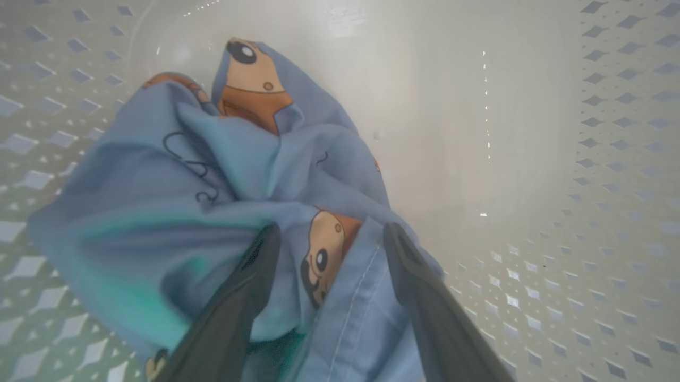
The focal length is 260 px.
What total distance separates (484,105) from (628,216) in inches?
3.66

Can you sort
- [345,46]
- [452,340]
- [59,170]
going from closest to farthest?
[452,340], [59,170], [345,46]

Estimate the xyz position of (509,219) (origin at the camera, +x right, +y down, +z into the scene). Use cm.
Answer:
(10.3, 2.1, 15.8)

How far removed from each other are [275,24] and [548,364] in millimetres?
193

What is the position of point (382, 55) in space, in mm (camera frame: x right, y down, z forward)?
(21, -64, 128)

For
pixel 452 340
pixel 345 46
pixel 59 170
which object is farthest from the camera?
pixel 345 46

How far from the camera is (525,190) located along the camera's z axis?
0.508ft

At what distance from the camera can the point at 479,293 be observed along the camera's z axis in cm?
14.2

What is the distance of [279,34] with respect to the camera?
4.81 inches

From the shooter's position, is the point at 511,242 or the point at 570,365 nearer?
the point at 570,365

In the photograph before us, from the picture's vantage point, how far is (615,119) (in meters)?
0.13

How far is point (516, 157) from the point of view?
0.15 metres

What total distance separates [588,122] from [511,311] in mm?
111

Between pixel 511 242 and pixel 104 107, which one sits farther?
pixel 511 242

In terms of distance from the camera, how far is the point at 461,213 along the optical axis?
0.514 feet

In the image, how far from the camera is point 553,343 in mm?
111

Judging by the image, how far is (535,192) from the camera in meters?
0.15

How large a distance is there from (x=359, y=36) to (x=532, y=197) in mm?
137

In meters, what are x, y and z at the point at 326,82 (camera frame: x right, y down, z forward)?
(-0.007, -0.052, 0.130)

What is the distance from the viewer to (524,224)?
15.6 cm

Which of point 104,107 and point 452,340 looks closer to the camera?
point 452,340

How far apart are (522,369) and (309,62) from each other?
0.17m

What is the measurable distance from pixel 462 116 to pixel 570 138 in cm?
6.6
